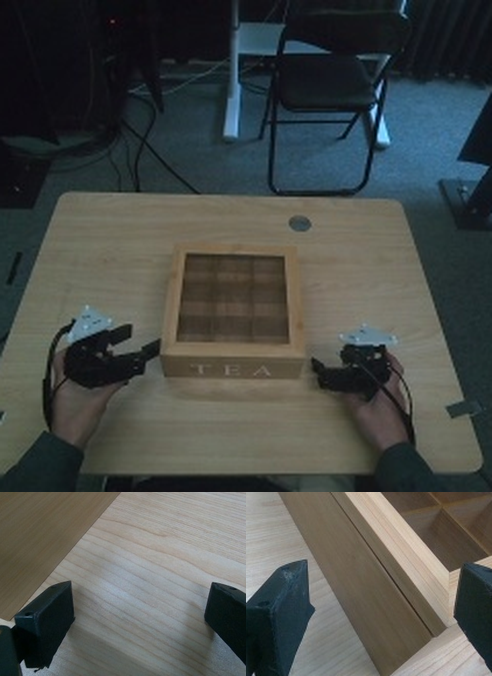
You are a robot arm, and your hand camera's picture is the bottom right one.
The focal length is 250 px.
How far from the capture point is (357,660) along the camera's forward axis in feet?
0.59

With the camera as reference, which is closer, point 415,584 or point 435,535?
point 415,584

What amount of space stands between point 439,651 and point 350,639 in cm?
7.0

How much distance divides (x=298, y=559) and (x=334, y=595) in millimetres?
46

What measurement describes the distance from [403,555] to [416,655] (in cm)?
6.8

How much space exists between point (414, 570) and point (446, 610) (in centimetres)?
2.2

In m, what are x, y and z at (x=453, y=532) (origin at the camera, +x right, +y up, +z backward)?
(0.062, 0.039, -0.189)

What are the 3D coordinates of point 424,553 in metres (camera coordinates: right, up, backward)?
(0.026, 0.015, -0.120)

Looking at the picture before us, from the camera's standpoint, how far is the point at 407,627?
5.34 inches

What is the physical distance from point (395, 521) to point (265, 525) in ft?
0.49

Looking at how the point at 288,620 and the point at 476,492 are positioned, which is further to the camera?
the point at 476,492

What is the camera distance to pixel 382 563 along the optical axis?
0.13m

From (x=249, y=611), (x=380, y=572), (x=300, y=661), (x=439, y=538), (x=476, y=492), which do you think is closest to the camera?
(x=249, y=611)

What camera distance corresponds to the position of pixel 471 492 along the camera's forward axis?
0.783 ft

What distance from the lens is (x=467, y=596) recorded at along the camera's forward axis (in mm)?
91

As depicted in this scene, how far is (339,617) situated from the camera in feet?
0.65

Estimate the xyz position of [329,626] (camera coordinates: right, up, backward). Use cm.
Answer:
(-3.0, -3.2, -19.0)

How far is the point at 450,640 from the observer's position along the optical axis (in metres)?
0.20

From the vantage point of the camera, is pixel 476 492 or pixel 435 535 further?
pixel 476 492

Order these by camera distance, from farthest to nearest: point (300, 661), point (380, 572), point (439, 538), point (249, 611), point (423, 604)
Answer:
point (439, 538), point (300, 661), point (380, 572), point (423, 604), point (249, 611)

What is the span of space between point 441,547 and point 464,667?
0.10 meters

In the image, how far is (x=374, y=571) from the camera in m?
0.15

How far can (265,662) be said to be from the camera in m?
0.07
